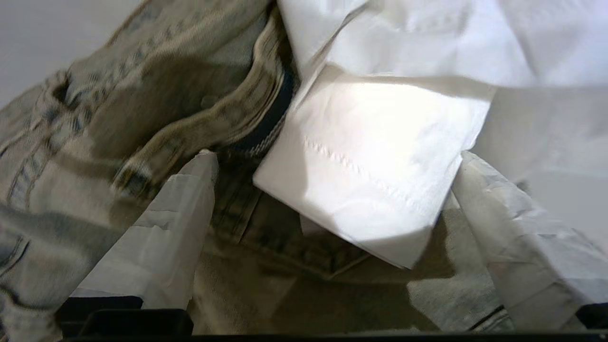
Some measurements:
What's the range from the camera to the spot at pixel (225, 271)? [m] 0.097 metres
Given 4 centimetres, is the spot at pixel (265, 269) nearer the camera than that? no
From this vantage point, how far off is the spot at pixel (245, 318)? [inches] 3.8 inches
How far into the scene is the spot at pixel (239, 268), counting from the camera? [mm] 97 millimetres
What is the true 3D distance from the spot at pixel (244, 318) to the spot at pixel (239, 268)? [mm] 16 millimetres
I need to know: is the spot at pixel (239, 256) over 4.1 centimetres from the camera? yes
